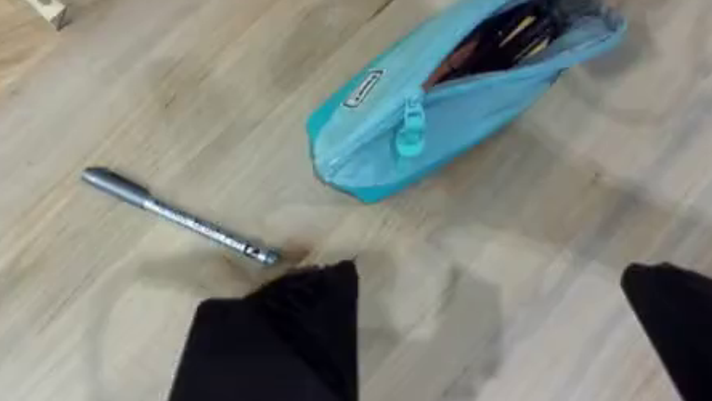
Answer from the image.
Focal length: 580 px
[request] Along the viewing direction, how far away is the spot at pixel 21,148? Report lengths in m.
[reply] The spot at pixel 21,148 sits about 0.400 meters away.
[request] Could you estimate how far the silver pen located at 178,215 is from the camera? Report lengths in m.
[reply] Around 0.398 meters.
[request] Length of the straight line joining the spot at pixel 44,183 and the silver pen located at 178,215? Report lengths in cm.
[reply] 9.3 centimeters
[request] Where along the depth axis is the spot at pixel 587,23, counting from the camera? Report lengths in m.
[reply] 0.414 meters.
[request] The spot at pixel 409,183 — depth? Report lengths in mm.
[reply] Close to 419 millimeters.
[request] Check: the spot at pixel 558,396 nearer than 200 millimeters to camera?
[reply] nope
